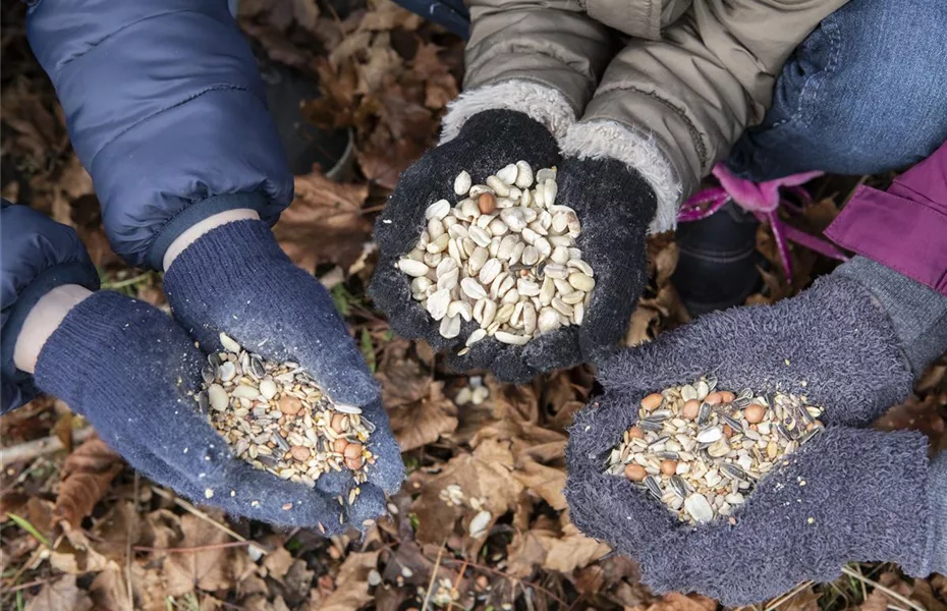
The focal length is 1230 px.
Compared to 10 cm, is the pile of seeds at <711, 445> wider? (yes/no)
no
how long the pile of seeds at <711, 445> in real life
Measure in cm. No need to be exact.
approximately 11 cm
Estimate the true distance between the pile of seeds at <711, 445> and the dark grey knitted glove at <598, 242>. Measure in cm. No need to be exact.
approximately 11 cm
